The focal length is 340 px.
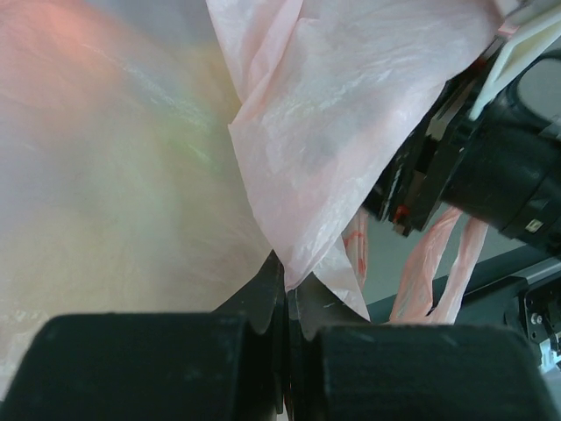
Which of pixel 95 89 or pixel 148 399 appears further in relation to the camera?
pixel 95 89

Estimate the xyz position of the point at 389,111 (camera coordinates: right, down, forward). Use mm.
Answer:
(40, -38, 131)

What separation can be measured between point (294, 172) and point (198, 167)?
139 mm

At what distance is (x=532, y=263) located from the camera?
43.3 centimetres

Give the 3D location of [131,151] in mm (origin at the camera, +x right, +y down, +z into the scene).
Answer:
(-103, -40, 230)

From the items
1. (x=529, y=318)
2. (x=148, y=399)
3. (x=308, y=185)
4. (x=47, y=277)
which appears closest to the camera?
(x=148, y=399)

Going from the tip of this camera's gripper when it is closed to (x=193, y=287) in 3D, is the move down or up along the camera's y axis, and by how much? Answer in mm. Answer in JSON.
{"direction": "down", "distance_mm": 37}

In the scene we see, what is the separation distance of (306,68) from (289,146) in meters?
0.03

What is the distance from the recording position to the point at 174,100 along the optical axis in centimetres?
24.1

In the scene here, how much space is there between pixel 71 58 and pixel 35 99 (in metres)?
0.03

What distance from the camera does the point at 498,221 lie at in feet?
0.55

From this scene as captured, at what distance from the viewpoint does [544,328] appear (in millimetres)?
417

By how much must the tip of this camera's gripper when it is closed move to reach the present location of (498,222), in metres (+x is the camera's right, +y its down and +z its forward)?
(0.104, -0.014, 0.018)

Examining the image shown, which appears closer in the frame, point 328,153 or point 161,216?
point 328,153

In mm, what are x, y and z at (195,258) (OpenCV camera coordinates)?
(-66, 35, 252)

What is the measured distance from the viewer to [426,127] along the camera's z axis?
0.15 meters

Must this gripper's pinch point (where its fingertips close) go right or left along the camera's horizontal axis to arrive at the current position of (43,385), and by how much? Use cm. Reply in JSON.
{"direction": "left", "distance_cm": 2.3}

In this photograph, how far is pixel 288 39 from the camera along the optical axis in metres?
0.14

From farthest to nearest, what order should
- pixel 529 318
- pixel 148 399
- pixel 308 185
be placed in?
1. pixel 529 318
2. pixel 308 185
3. pixel 148 399

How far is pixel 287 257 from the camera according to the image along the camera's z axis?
0.12 meters

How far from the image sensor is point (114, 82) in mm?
224

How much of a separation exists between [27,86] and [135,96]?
2.36 inches

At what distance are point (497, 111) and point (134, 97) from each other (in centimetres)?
21.5

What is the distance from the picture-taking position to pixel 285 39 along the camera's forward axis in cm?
14.5

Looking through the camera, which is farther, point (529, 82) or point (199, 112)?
point (529, 82)

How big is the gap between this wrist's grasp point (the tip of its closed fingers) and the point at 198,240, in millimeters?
121

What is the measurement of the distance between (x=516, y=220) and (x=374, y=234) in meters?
0.16
